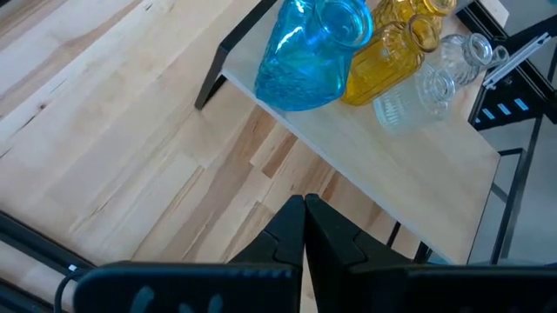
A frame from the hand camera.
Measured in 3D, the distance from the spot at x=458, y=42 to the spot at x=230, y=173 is 329 mm.
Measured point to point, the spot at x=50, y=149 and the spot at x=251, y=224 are 272 mm apart.
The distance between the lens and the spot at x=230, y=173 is 420 mm.
